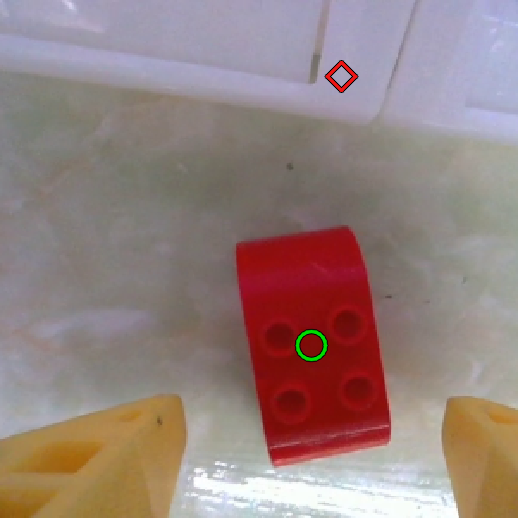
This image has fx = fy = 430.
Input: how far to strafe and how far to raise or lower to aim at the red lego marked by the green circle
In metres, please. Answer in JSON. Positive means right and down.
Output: {"right_m": -0.001, "down_m": -0.003}
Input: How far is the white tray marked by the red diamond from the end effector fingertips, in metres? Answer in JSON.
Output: {"result_m": 0.068}
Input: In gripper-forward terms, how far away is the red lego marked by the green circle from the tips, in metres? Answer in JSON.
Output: {"result_m": 0.011}
